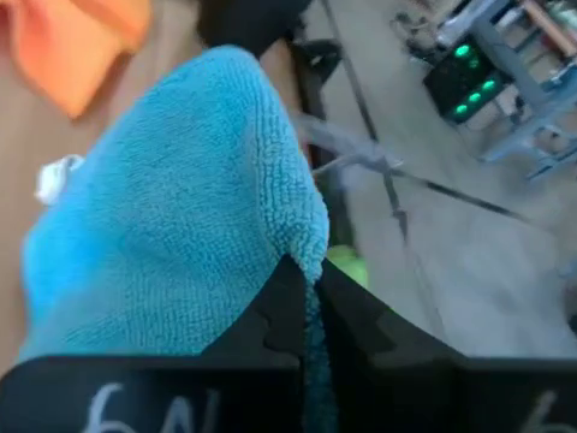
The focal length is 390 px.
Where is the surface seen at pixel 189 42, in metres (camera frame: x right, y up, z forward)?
(-0.104, 0.181, 0.399)

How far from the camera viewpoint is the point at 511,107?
3.051 meters

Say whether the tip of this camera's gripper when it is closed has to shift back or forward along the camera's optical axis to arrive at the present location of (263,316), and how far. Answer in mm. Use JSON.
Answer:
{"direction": "back", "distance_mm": 39}

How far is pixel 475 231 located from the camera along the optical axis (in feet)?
7.287

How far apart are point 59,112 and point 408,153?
2.237 metres

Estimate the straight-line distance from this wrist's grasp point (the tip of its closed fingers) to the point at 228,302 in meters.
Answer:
0.020

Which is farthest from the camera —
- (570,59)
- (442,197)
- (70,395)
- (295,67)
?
(570,59)

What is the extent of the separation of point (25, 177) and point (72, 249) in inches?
4.48

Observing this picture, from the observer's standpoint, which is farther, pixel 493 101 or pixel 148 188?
pixel 493 101

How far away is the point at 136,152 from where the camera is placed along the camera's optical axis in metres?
0.142

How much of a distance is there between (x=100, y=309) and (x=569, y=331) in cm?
262.1

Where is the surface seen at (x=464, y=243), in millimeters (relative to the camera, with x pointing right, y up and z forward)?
(905, -140, 2088)

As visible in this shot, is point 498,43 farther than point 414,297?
Yes

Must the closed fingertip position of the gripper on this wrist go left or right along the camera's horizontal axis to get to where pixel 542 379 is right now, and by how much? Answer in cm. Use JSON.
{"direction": "right", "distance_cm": 2.1}

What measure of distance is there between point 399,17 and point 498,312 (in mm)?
2883

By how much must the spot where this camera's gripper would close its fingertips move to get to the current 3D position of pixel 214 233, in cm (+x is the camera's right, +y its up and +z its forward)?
(-2.5, 1.3, 1.3)

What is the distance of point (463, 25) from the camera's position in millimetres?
3451

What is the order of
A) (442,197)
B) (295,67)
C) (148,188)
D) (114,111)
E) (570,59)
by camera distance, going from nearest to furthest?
(148,188) → (114,111) → (295,67) → (442,197) → (570,59)

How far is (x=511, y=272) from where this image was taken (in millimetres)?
2191

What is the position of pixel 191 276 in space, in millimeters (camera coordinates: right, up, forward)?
(-30, -19, 120)

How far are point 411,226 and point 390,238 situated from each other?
0.686 feet

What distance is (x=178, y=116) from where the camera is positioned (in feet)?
0.463

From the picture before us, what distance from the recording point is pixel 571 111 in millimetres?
2936

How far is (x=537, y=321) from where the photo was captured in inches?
80.66

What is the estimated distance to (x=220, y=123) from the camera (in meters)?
0.136

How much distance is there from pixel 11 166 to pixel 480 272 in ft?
7.003

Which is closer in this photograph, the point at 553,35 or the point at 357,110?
the point at 357,110
